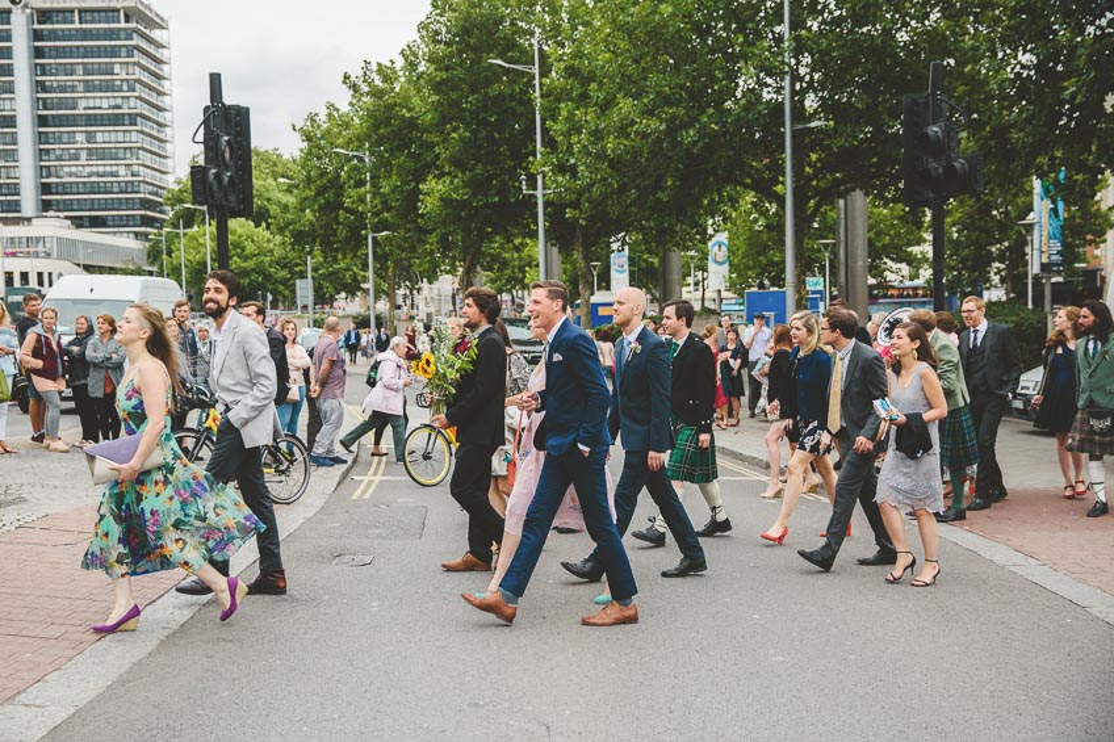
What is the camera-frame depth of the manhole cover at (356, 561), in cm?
818.8
